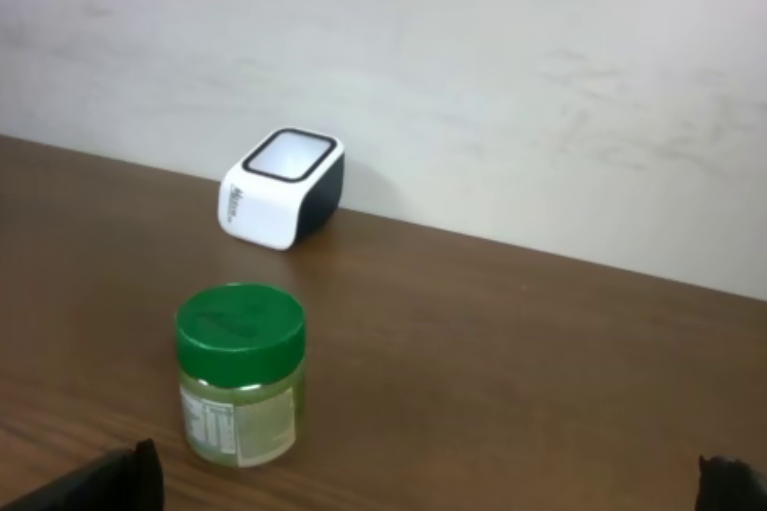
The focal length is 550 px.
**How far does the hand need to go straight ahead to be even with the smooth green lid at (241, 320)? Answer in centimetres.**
17.5cm

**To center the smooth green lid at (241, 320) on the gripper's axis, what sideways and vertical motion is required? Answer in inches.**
Left by 3.6in, down by 2.5in

